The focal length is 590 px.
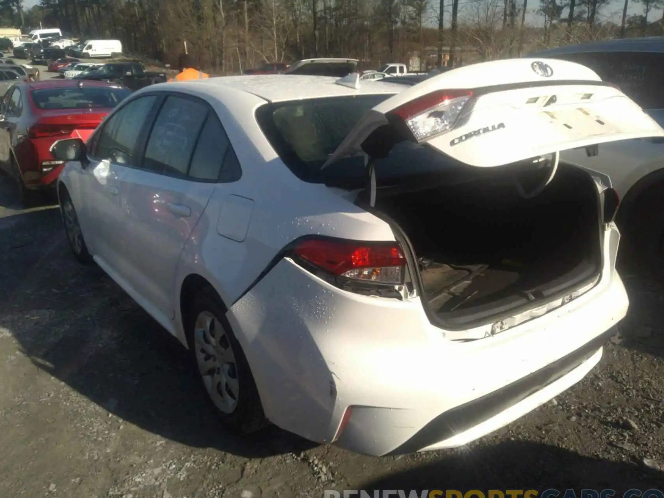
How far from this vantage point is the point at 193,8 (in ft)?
172

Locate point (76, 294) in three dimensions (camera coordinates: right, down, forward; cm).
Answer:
(-209, 37, 487)

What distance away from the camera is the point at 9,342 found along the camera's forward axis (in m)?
4.10

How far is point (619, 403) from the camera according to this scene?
3.22 m

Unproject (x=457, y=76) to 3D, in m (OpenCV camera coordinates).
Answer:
(0.45, -0.62, 2.13)

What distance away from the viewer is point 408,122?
1966 millimetres

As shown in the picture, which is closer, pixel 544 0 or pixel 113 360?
pixel 113 360

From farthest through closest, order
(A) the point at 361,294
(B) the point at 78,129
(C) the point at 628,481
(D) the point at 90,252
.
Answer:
(B) the point at 78,129, (D) the point at 90,252, (C) the point at 628,481, (A) the point at 361,294

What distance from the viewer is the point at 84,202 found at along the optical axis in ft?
15.4

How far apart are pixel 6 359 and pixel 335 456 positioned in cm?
240

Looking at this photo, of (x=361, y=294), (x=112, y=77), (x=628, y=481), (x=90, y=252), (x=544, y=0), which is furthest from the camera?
(x=544, y=0)

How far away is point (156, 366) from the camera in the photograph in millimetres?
3676

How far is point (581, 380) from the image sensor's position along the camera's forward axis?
3.30 meters

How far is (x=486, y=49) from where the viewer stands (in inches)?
1085

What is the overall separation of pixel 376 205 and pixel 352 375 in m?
0.74

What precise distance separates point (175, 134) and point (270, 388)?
1684 millimetres

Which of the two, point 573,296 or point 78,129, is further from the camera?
point 78,129

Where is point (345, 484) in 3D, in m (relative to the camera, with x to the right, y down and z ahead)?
(0.06, 1.06, 2.67)

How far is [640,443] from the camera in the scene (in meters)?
2.89

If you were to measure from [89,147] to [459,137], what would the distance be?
368cm

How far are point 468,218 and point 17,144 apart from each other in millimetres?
6253

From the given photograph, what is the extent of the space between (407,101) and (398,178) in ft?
2.08

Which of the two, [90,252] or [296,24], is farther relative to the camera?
[296,24]
